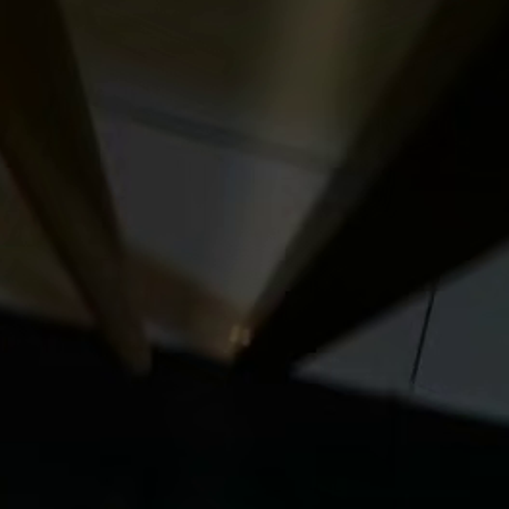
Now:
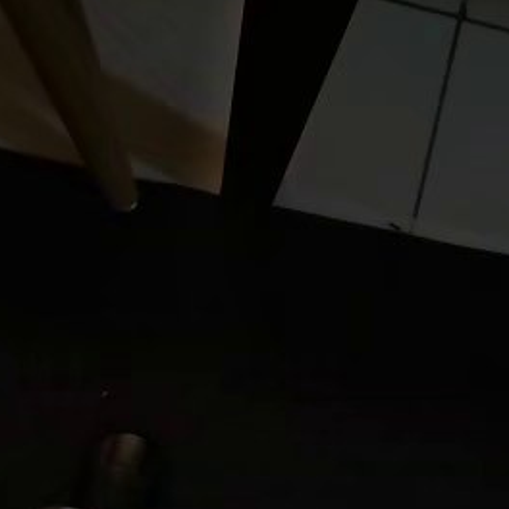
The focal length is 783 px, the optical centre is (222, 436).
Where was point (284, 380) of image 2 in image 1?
out of view
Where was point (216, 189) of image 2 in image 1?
[230, 359]
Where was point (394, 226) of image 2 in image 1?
[393, 394]
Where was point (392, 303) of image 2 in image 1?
[391, 465]
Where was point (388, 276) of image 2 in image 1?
[387, 440]
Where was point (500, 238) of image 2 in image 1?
[491, 405]
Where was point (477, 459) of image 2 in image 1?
out of view
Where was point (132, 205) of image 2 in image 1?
[146, 368]
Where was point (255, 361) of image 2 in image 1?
out of view
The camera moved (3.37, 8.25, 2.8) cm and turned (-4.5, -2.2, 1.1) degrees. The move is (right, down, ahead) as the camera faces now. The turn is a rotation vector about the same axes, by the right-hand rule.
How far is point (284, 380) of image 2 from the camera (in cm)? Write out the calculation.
Match in image 1: out of view, so can't triangulate
Estimated depth ≈ 66.7 cm
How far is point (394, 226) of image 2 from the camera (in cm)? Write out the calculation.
Match in image 1: (393, 394)
Lens distortion: small
With the camera's turn undone = (393, 394) rotated by (4.5, 2.2, -1.1) degrees = (425, 328)
Parallax in y = 328 − 226 = 102 px
Pixels from centre = 328 − 436 = -108 px
Depth = (focal length × move down − pixels from centre × move ahead) / parallax = (783 × 8.25 − (-108) × 2.8) / 102 = (6459.75 − (-302.4)) / 102 = 6762.15 / 102 = 66.3 cm
